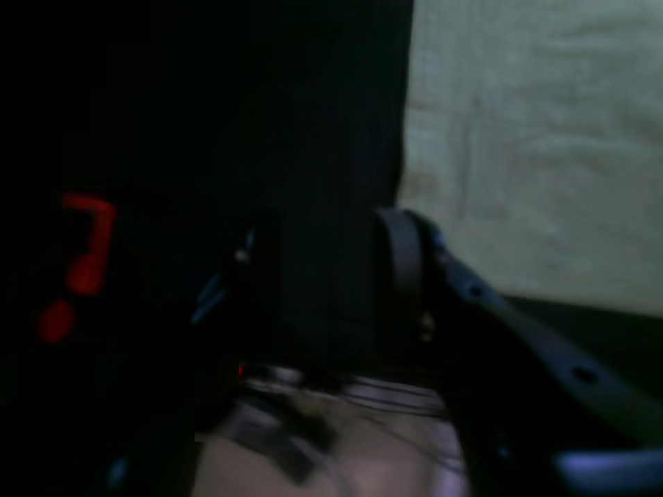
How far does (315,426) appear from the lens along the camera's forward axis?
192 mm

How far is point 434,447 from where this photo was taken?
0.19 metres

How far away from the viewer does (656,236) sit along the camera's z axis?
203mm

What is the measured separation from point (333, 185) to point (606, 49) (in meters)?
0.19

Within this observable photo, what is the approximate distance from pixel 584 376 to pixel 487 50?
0.23 meters

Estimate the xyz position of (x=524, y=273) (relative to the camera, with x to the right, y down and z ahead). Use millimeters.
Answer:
(105, 13, 203)

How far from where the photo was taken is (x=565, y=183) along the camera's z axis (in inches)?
8.31

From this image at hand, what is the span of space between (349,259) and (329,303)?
2.7 cm

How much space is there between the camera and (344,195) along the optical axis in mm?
218

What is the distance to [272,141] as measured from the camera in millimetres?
227

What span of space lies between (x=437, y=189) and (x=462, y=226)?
25 mm

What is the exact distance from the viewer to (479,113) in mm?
221

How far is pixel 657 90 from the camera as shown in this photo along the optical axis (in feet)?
0.72

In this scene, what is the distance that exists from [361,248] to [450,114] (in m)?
0.10

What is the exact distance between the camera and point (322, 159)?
0.22 m

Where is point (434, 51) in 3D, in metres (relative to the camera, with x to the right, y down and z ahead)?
(0.063, -0.121, 0.231)

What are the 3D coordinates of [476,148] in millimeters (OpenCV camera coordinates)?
(84, -58, 218)

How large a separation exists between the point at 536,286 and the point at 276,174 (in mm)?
159
